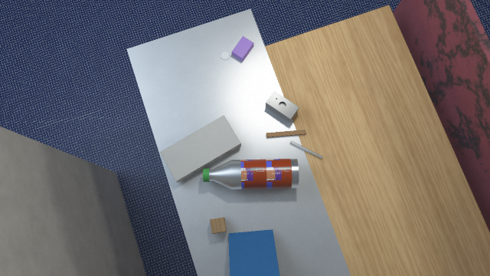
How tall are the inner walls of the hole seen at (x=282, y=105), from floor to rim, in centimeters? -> 0.9
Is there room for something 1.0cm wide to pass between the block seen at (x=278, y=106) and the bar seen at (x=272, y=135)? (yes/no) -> Yes
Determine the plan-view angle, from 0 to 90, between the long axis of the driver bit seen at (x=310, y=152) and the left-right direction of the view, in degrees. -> 27
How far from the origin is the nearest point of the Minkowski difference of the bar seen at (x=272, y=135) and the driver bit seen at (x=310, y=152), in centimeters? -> 1.2
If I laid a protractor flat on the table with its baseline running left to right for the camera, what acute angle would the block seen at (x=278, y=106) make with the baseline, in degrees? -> 35
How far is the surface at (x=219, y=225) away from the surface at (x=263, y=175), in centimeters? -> 14.8
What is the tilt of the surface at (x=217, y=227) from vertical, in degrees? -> 90
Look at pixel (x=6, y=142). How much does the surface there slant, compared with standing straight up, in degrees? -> 0
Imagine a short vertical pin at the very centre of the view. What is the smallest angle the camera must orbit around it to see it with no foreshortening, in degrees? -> 79
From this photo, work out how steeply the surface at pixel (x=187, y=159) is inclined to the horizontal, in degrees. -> 0
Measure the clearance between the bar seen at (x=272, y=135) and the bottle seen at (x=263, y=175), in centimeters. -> 5.9
